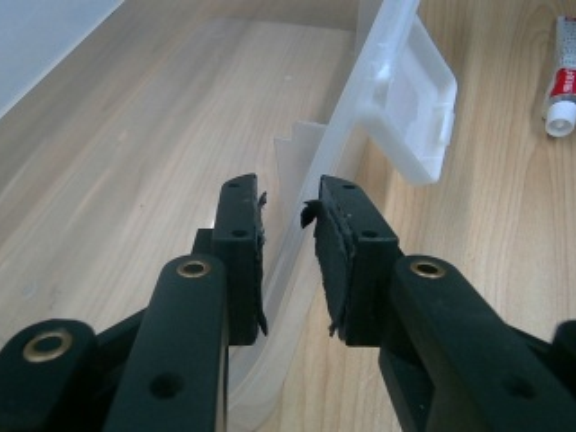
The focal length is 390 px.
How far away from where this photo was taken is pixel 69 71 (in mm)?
320

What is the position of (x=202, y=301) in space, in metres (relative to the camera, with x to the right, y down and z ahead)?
(-0.015, 0.015, 0.067)

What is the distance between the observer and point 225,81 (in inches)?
11.66

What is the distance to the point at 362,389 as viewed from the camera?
0.172m

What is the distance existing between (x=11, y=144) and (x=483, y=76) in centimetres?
34.1

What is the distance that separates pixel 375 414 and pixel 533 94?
22.8cm

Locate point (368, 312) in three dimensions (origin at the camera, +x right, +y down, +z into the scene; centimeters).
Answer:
(1.7, 2.1, 8.5)

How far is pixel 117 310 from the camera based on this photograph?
19.8cm

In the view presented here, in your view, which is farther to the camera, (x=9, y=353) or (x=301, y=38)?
(x=301, y=38)

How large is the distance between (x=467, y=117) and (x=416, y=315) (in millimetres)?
228

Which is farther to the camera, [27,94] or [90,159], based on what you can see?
[27,94]

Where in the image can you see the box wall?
(288, 270)

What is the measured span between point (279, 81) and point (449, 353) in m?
0.265

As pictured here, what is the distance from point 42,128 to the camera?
28.1cm

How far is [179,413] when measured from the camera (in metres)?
0.047

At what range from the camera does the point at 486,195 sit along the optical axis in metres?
0.225

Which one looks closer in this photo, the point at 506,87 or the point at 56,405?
the point at 56,405

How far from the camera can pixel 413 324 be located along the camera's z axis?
6.9cm
